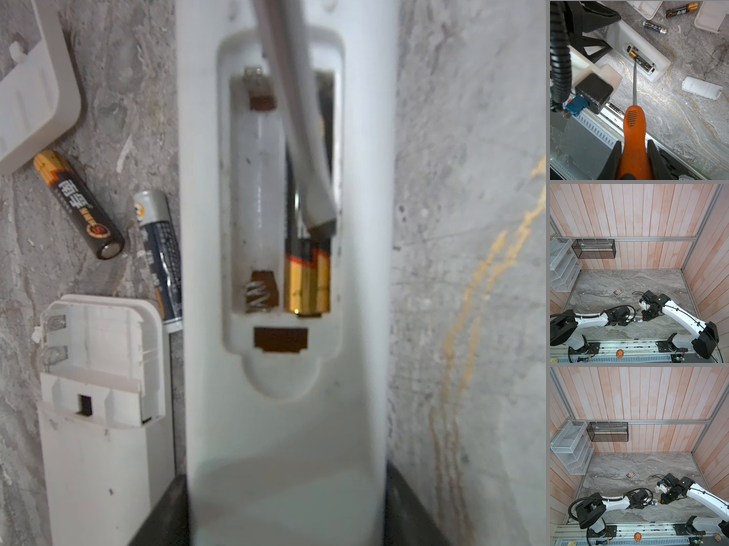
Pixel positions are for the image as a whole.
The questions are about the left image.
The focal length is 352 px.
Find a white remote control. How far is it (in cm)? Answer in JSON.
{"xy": [284, 429], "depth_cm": 7.8}
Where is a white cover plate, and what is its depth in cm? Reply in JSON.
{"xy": [18, 92], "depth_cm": 13.8}
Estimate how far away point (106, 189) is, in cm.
12.7
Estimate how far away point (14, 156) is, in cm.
13.1
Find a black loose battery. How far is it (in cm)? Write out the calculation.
Position in the image: (78, 203)
Endpoints: (43, 151), (116, 256)
Span in pixels = √((116 - 43)² + (256 - 151)²) = 128 px
Physical span ≈ 4.5 cm
Depth = focal length · physical span / span in pixels = 352 · 4.5 / 128 = 12.4 cm
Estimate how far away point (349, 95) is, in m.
0.069
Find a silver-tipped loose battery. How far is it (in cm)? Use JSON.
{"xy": [161, 250], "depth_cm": 11.0}
